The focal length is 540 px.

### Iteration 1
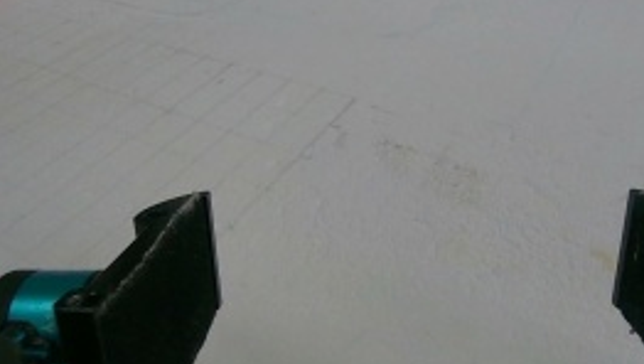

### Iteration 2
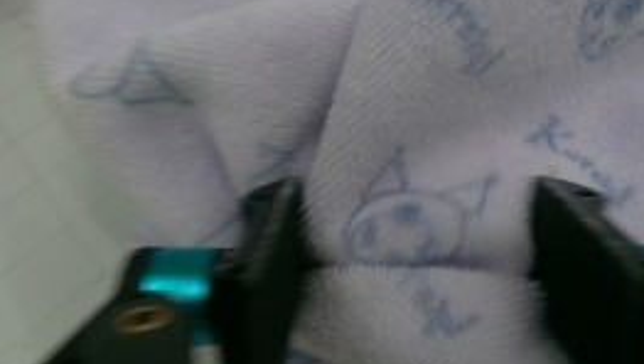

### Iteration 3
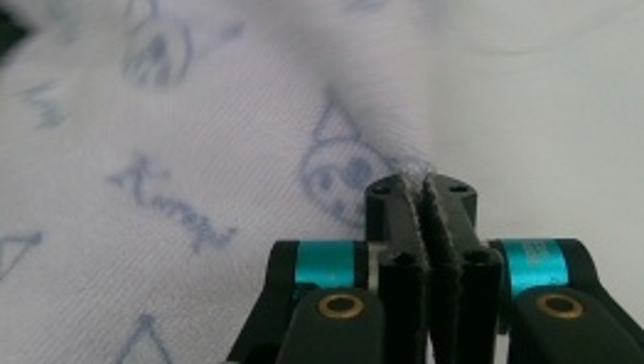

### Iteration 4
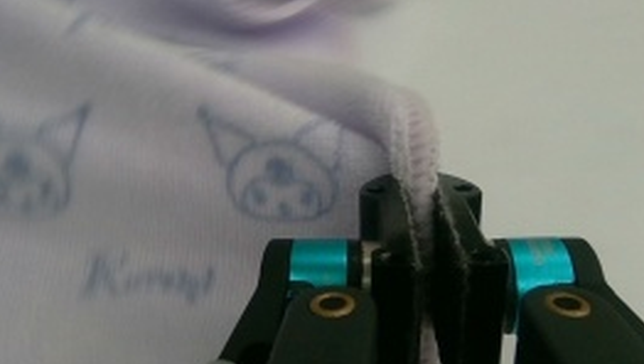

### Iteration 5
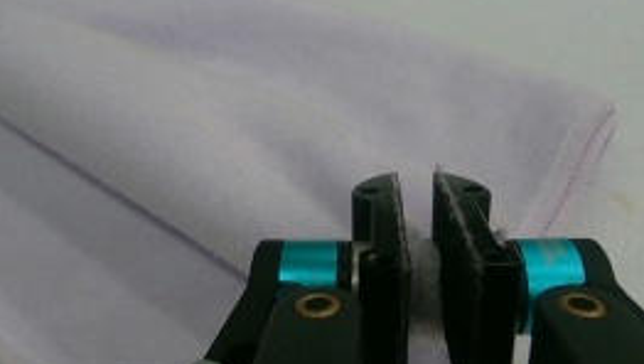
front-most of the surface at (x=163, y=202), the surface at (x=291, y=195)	The surface at (x=291, y=195)
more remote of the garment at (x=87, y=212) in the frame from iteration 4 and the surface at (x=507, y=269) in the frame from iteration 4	The garment at (x=87, y=212) in the frame from iteration 4
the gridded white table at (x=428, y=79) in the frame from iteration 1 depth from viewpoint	26.8 cm
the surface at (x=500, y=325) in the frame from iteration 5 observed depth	7.3 cm
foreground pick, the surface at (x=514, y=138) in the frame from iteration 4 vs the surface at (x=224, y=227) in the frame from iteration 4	The surface at (x=224, y=227) in the frame from iteration 4
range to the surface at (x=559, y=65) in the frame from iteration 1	26.8 cm
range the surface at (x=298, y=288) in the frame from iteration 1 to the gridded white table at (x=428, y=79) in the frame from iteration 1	13.8 cm
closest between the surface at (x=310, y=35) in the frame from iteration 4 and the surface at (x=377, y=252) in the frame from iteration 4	The surface at (x=377, y=252) in the frame from iteration 4
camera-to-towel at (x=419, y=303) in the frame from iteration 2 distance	9.4 cm
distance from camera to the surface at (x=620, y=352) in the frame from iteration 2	7.3 cm
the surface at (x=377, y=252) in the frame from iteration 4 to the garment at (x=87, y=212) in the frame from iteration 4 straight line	7.1 cm
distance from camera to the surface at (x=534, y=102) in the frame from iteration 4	18.2 cm
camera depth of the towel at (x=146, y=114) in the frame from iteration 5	17.9 cm
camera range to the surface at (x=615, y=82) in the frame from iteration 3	18.5 cm
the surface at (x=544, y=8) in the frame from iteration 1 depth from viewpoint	31.6 cm
